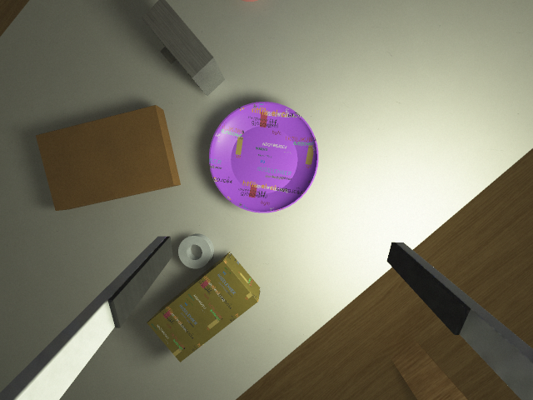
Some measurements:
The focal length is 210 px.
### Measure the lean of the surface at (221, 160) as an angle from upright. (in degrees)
~58°

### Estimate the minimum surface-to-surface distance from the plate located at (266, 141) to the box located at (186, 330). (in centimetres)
~10 centimetres

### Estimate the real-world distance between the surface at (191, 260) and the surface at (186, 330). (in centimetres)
~13 centimetres

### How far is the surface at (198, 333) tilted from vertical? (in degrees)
~90°

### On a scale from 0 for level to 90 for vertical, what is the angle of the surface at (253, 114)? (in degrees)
~34°

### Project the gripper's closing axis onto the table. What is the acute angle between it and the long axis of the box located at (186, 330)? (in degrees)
~42°

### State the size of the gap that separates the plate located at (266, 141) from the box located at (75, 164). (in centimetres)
~8 centimetres

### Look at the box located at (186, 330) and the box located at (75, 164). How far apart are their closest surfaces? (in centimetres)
~17 centimetres

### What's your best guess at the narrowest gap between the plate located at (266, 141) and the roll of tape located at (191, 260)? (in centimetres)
~10 centimetres

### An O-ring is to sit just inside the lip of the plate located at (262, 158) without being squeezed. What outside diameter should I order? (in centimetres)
~20 centimetres

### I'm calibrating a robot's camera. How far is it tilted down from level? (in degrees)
~85°

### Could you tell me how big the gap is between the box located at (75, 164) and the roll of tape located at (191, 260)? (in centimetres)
~11 centimetres

